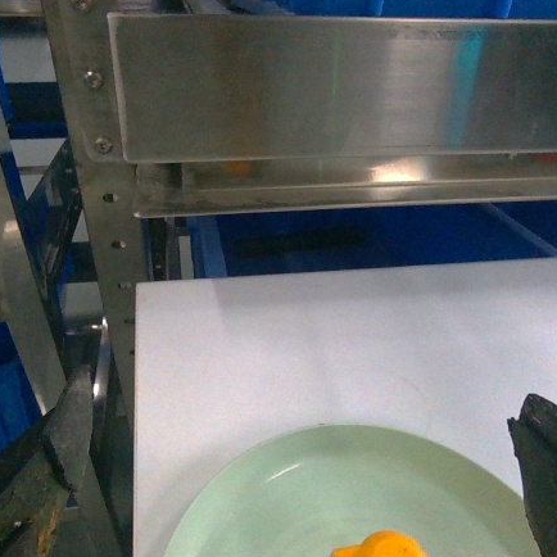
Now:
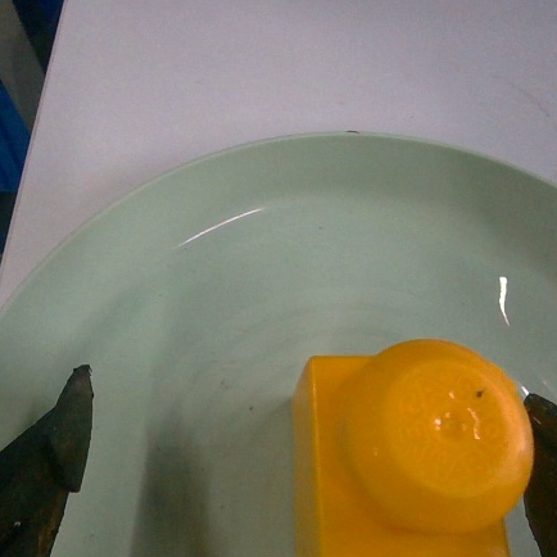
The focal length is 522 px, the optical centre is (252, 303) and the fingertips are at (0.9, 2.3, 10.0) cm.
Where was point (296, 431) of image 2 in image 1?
out of view
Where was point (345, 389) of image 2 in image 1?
out of view
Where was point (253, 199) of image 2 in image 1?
[277, 467]
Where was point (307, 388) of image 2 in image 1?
out of view
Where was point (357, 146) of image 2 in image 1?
[326, 432]
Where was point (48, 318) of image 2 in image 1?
out of view
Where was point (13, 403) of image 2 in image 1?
out of view
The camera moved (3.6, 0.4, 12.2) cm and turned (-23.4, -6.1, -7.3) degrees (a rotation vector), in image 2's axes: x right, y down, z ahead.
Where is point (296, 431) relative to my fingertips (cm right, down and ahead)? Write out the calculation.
Same point in image 1: out of view, so can't triangulate
Depth by eye ≈ 10.8 cm
Right of the camera = (x − centre x) × depth / focal length = (296 − 252) × 10.8 / 522 = 0.9 cm
Down from the camera = (y − centre y) × depth / focal length = (431 − 303) × 10.8 / 522 = 2.6 cm
From the fingertips = (right, down, depth) − fingertips = (0.9, 2.6, 10.8) − (0.9, 2.3, 10.0) = (0.0, 0.3, 0.8) cm
Between the fingers? yes
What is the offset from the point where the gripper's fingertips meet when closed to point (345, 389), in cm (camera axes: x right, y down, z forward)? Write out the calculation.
Same point in image 1: out of view, so can't triangulate
Depth by eye ≈ 8.2 cm
Right of the camera = (x − centre x) × depth / focal length = (345 − 252) × 8.2 / 522 = 1.5 cm
Down from the camera = (y − centre y) × depth / focal length = (389 − 303) × 8.2 / 522 = 1.4 cm
From the fingertips = (right, down, depth) − fingertips = (1.5, 1.4, 8.2) − (0.9, 2.3, 10.0) = (0.6, -0.9, -1.8) cm
Between the fingers? maybe
